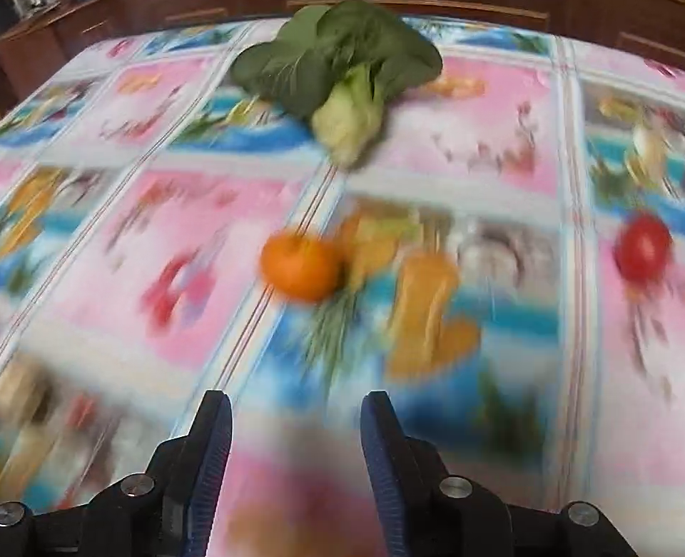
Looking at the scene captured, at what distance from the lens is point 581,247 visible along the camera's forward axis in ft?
0.654

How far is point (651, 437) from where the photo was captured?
0.138 metres

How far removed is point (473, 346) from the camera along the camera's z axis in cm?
17.3

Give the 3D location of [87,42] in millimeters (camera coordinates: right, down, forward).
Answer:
(-784, -765, 1074)

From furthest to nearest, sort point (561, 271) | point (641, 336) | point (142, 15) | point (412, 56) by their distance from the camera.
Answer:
point (142, 15), point (412, 56), point (561, 271), point (641, 336)

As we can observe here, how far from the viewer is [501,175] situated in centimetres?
23.4

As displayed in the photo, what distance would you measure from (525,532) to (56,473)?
184mm

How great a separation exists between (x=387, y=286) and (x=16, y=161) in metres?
0.373

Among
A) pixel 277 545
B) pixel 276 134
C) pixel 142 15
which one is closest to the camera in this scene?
pixel 277 545

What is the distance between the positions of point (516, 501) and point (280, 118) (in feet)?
0.877

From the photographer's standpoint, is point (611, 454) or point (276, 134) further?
point (276, 134)

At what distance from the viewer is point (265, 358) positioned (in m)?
0.178

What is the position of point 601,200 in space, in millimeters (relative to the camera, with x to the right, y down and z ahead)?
(149, -45, 217)

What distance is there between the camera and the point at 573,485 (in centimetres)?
13.3

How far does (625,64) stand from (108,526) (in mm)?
401

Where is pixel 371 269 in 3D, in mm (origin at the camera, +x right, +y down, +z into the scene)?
(13, -4, 202)

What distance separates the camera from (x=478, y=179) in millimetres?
234

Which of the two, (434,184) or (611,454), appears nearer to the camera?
(611,454)

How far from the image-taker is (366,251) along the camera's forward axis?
8.24 inches

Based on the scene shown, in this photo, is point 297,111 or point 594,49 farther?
point 594,49

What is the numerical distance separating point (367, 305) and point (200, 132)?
192mm

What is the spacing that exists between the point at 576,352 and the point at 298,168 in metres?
0.181

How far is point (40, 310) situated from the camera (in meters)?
0.208
